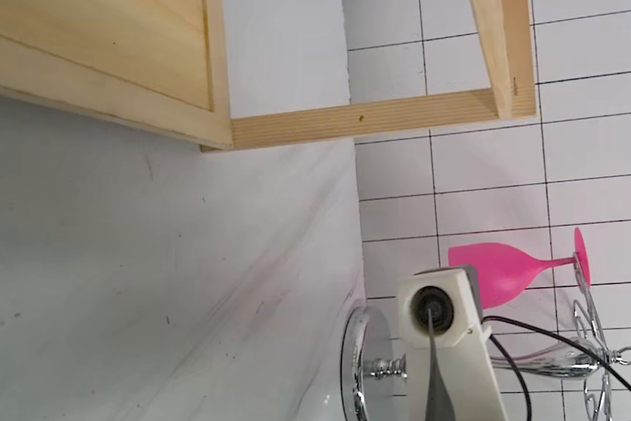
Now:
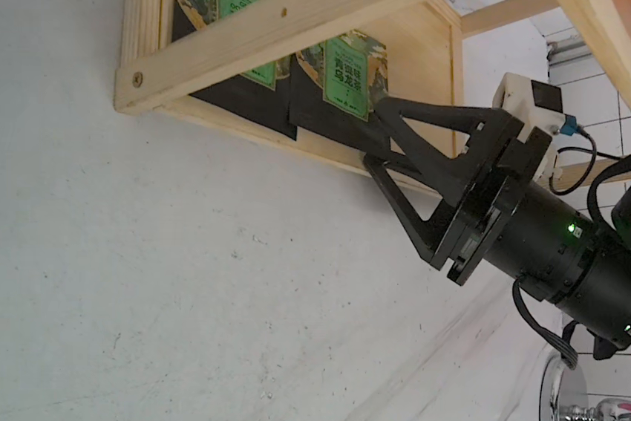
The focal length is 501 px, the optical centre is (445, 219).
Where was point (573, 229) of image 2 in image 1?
moved
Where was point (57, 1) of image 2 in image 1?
out of view
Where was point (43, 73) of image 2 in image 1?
out of view
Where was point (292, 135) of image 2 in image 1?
moved
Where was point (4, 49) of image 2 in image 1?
out of view
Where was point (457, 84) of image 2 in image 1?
out of view
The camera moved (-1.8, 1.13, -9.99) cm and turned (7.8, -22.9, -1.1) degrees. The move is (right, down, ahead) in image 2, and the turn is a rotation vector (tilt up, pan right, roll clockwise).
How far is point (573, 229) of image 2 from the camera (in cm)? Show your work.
Match in image 1: it moved, so can't triangulate
Estimated depth ≈ 27.3 cm
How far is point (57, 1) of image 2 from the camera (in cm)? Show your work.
Match in image 1: out of view, so can't triangulate
Estimated depth ≈ 21.9 cm
